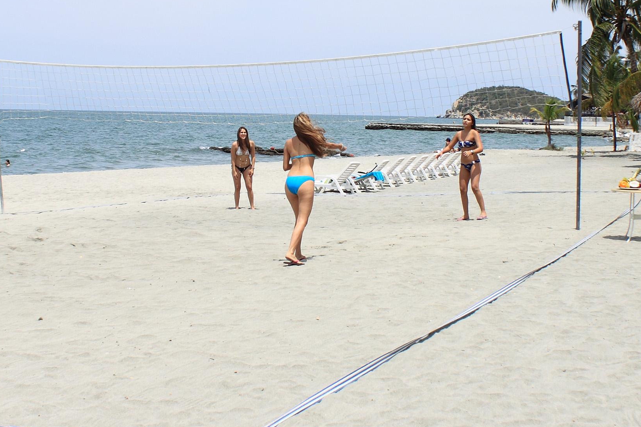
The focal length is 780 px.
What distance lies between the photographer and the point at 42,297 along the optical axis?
5424 millimetres

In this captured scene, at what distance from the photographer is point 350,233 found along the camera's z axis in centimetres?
833

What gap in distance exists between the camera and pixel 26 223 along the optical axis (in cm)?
901

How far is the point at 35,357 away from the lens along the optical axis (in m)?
4.11

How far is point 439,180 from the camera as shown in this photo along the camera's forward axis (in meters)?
16.0

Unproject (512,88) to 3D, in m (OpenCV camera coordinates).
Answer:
(3.77, -2.47, 15.25)

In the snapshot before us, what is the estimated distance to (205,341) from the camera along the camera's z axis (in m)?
4.36

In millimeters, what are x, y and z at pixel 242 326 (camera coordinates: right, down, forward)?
(-457, 659, 4637)

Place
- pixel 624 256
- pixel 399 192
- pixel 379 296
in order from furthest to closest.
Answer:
1. pixel 399 192
2. pixel 624 256
3. pixel 379 296

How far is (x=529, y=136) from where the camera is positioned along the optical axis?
59.1 m

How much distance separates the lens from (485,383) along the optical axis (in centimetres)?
372

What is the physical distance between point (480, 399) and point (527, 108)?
36779 millimetres

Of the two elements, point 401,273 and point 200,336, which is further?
point 401,273

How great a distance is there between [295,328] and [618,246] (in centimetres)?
392

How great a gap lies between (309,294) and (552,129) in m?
70.2

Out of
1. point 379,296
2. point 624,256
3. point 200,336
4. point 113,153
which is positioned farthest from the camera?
point 113,153

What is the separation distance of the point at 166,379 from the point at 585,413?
1.88 m

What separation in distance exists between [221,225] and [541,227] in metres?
3.55

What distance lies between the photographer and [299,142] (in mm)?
6358

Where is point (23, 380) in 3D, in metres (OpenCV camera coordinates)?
(-1.42, 0.79, 3.77)

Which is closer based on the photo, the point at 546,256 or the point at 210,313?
the point at 210,313

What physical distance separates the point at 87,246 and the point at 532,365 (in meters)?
4.83

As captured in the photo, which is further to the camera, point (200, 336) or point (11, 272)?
point (11, 272)
